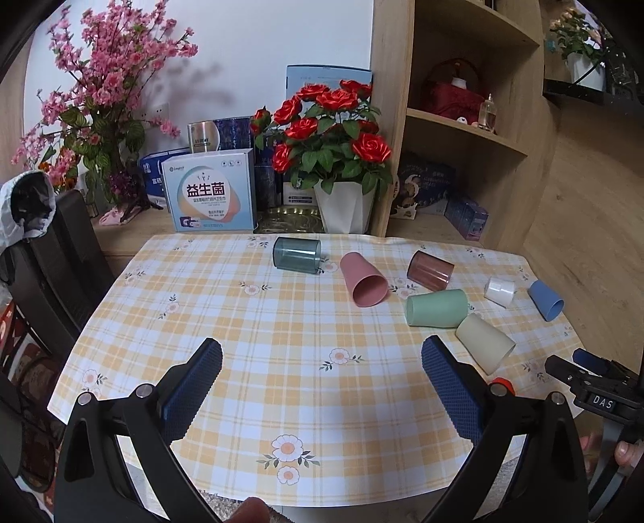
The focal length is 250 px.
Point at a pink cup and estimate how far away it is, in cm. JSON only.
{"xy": [361, 276], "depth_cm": 42.5}
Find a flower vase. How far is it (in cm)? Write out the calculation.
Pixel: (345, 209)
Edges: (319, 207), (371, 208)
Size in pixels = sqrt((371 - 319)**2 + (208 - 207)**2) = 52 px
True size ~ 13.6 cm
Distance from the camera = focal length * true size / size in pixels = 250 * 13.6 / 52 = 65.4 cm
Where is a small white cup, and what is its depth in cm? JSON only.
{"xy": [499, 291], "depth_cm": 45.1}
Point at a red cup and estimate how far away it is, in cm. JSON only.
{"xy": [430, 271], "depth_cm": 48.2}
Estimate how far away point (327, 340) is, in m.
0.394
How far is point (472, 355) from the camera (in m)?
0.353
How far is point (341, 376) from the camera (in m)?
0.341
